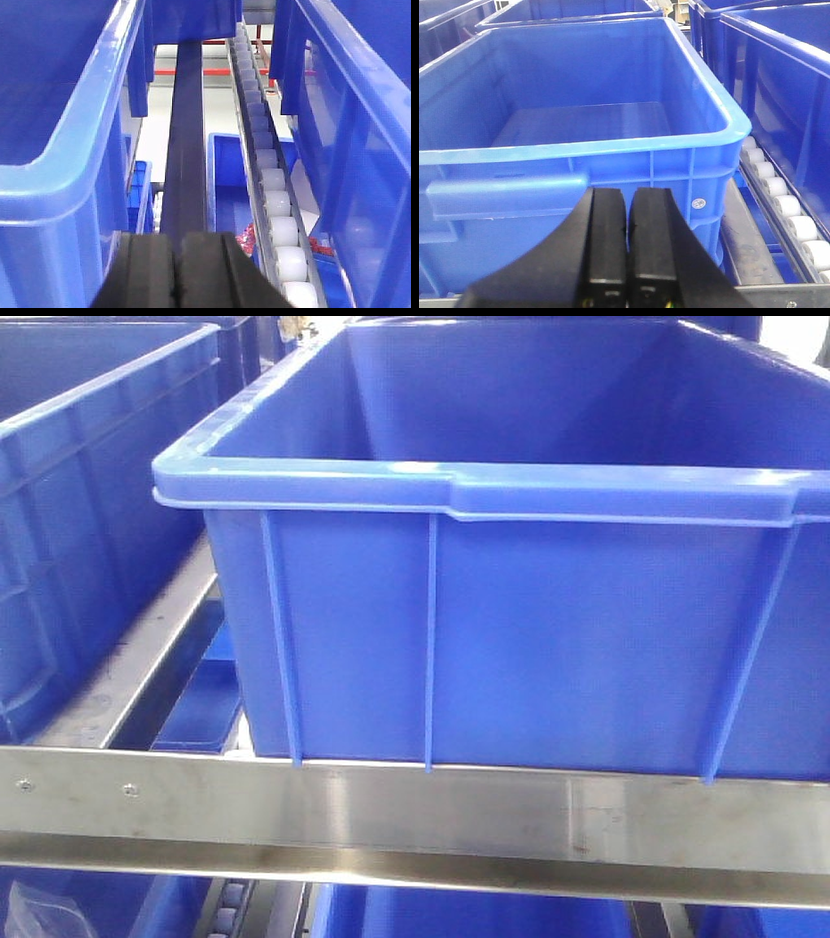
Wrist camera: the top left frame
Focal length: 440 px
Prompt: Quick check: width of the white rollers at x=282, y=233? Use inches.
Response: 0.9 inches

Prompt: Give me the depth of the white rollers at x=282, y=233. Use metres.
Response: 0.395 metres

